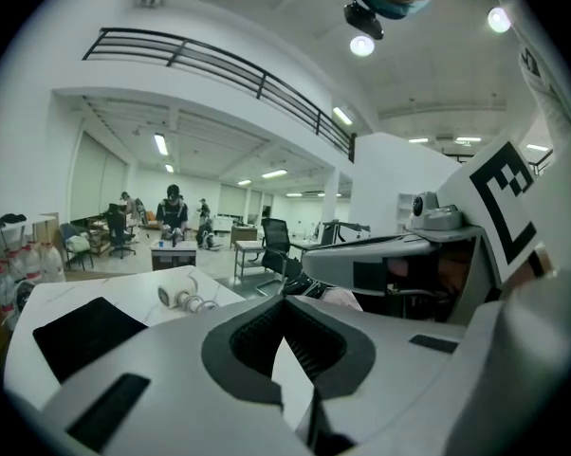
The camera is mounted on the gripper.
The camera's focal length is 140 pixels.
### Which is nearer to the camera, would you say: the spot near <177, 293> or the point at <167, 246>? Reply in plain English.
It's the spot near <177, 293>.

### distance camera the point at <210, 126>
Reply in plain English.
Close to 7.2 feet.

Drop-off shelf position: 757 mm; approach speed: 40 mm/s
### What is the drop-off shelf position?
The drop-off shelf position is 757 mm.

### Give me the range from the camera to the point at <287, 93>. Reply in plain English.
Roughly 7.0 feet.

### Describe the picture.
A fisheye view from a gripper shows a white table with a black mat in a large, bright room with office chairs, desks and an upper level with a railing.

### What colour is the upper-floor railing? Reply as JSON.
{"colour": "black"}

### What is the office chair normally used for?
It is normally used for sitting on, such as at a desk.

